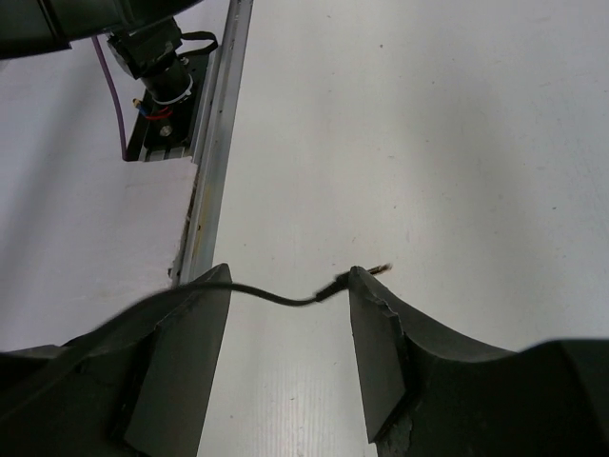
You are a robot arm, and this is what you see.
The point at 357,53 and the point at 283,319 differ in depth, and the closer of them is the point at 283,319.
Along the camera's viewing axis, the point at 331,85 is 50.5 cm out.
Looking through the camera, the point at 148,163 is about 51.0 cm away.
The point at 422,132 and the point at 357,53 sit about 17.7 cm from each other.
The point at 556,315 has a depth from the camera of 30.9 cm.
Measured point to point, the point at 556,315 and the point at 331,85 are 37.7 cm apart.
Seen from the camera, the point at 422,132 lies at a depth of 43.2 cm.
